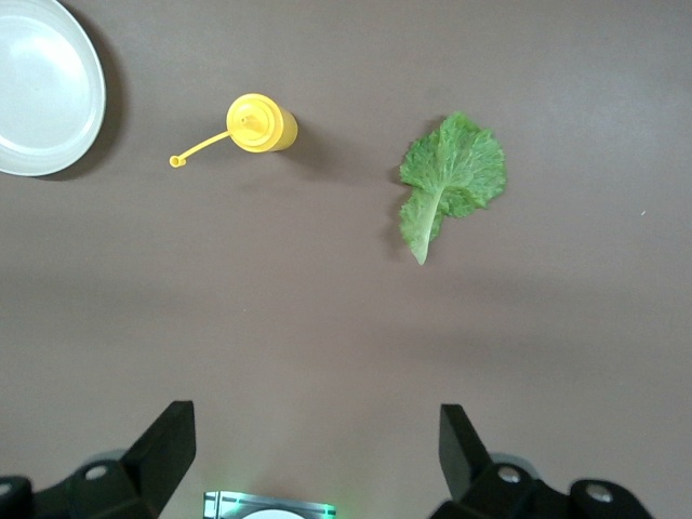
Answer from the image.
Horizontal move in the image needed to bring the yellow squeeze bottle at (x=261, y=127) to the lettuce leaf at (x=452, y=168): right.
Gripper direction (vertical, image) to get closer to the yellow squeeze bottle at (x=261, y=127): up.
